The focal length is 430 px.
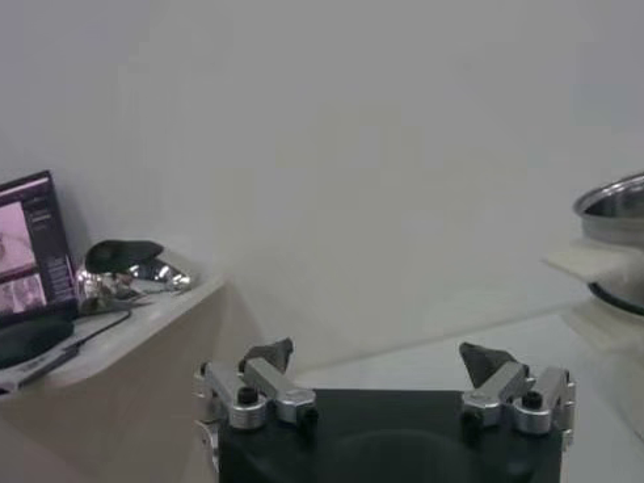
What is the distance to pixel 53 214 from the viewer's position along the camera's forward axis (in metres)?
0.772

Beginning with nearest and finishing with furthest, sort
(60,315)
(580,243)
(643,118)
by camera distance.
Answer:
(580,243)
(643,118)
(60,315)

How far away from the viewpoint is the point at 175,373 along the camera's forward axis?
0.826 meters

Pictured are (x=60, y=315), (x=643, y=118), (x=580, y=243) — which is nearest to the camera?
(x=580, y=243)

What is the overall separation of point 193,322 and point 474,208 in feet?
1.736

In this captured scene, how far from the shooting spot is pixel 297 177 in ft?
2.361

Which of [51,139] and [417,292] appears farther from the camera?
[51,139]

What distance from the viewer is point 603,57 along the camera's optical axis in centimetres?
60.4

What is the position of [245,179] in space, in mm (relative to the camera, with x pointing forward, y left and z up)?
(735, 125, 104)

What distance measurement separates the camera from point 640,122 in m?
0.610

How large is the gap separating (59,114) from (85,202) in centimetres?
15.3

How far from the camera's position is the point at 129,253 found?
706 millimetres

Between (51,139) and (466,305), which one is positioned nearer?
(466,305)

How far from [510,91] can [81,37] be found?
27.61 inches

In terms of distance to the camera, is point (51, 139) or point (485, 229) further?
point (51, 139)

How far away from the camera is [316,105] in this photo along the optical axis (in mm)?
694

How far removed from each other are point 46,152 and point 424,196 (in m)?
0.657

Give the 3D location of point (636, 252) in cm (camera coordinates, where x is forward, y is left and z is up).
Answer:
(28.5, -22.3, -0.8)

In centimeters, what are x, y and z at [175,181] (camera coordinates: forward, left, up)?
(75.9, 24.8, 10.1)

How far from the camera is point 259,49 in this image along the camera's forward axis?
69.6 centimetres

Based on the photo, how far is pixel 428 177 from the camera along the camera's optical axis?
2.234ft

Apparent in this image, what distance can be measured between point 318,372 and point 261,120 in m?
0.436

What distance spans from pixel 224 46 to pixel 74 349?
1.619 feet
